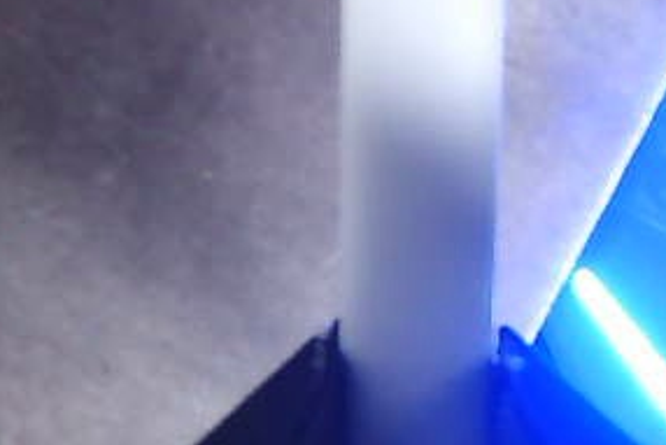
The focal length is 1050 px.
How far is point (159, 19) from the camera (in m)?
0.201
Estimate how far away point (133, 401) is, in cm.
20.6
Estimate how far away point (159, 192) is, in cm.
20.3
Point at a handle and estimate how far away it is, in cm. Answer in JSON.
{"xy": [420, 54], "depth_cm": 11.0}
